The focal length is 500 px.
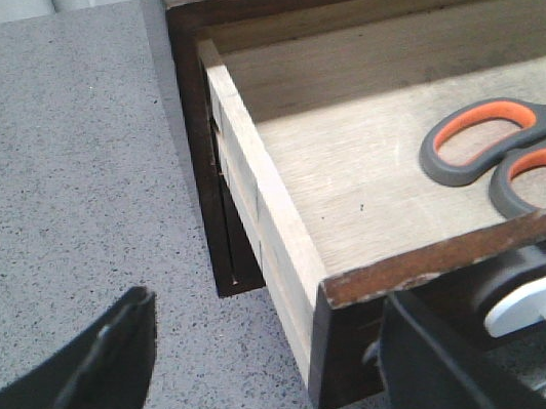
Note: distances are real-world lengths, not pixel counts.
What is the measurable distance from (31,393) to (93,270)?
1.032 ft

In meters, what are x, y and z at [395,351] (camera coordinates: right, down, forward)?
(0.025, 0.030, 0.105)

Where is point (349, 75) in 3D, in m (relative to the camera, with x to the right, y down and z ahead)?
(0.047, -0.080, 0.309)

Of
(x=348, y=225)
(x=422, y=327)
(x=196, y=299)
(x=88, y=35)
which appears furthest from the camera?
(x=88, y=35)

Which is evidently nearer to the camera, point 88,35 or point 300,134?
point 300,134

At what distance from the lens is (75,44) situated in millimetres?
593

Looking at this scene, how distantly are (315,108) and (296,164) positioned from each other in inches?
1.82

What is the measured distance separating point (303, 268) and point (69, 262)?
0.270m

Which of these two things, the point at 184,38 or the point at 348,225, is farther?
the point at 348,225

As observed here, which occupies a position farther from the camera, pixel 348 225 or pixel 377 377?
pixel 348 225

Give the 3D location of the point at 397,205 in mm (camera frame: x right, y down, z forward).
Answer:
(60, 0, 245)

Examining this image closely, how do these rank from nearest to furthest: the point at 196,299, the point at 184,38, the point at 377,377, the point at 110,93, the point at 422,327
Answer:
the point at 422,327 < the point at 377,377 < the point at 184,38 < the point at 196,299 < the point at 110,93

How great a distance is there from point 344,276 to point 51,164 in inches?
15.10

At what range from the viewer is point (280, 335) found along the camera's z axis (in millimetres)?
330

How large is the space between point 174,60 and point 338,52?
0.140 metres

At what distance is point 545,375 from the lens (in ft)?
0.993

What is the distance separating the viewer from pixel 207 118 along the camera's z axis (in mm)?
240

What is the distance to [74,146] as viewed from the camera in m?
0.466

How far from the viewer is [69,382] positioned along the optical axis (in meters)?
0.074

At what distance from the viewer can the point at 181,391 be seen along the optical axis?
30.8 cm

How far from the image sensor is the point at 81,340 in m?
0.086

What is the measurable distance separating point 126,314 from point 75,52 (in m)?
0.560

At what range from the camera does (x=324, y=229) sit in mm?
237
